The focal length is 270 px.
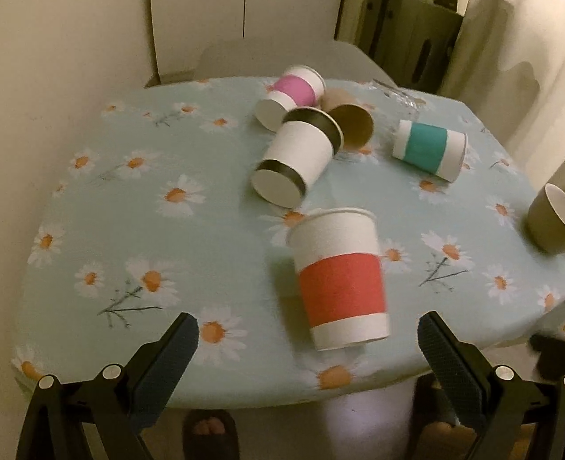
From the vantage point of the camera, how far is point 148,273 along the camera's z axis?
0.233m

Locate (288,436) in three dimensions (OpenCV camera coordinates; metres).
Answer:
(0.001, 0.443, 0.469)

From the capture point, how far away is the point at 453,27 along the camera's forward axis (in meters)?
0.745

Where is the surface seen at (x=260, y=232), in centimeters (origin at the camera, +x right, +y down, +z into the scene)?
(-2.2, 0.2, 26.4)

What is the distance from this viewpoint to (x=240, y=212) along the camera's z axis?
0.910 ft

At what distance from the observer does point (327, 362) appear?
0.639 feet

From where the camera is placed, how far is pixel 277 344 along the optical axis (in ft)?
0.665

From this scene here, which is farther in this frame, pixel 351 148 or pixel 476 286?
pixel 351 148

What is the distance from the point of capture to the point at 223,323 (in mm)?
211

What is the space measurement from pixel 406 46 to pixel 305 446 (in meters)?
1.380

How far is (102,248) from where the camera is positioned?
24.4 cm

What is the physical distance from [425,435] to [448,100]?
0.778m

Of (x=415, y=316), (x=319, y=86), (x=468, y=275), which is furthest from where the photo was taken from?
(x=319, y=86)

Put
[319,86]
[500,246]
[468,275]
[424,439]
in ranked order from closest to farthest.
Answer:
[468,275]
[500,246]
[319,86]
[424,439]

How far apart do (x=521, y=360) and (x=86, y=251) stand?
45.13 inches

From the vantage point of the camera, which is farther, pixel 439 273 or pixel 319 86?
pixel 319 86

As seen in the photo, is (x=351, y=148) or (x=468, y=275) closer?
(x=468, y=275)

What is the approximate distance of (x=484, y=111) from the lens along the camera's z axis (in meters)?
0.773

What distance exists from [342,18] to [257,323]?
1.571 m

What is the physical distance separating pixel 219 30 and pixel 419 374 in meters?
1.619

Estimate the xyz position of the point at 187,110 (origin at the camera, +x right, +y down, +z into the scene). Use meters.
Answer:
(-0.156, -0.191, 0.393)

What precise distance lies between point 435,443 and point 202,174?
0.647 m

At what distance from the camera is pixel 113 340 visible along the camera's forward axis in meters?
0.193
